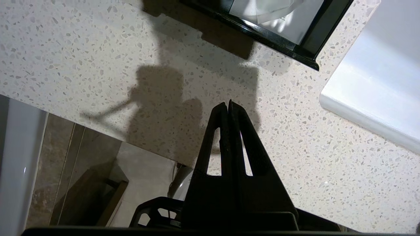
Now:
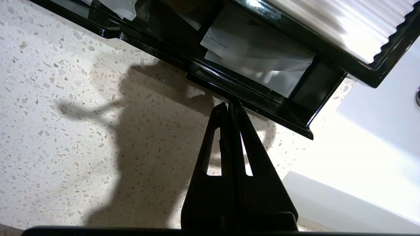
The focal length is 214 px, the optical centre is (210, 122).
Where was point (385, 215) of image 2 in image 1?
out of view
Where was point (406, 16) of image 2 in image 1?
out of view
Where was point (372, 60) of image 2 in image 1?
out of view
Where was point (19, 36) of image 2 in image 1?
out of view
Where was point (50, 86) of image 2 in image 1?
out of view
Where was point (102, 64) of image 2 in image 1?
out of view
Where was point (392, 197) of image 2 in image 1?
out of view
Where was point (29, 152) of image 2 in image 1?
[96, 32]
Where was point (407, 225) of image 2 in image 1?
out of view
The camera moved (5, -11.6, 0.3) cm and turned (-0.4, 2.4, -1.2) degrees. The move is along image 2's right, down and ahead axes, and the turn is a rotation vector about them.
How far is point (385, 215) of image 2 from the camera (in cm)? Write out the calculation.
Same point in image 1: out of view, so can't triangulate
Depth by eye: about 40.2 cm
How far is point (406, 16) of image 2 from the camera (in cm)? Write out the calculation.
Same point in image 1: out of view, so can't triangulate
Depth by eye: about 9.8 cm
